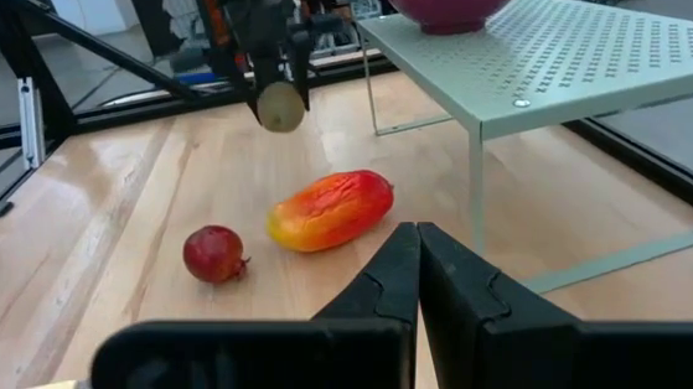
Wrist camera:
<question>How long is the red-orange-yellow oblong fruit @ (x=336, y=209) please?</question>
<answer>0.114 meters.</answer>
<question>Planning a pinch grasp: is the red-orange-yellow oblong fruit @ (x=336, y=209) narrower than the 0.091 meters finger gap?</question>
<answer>Yes.</answer>
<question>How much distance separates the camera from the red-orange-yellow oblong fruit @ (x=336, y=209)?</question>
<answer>0.354 meters.</answer>
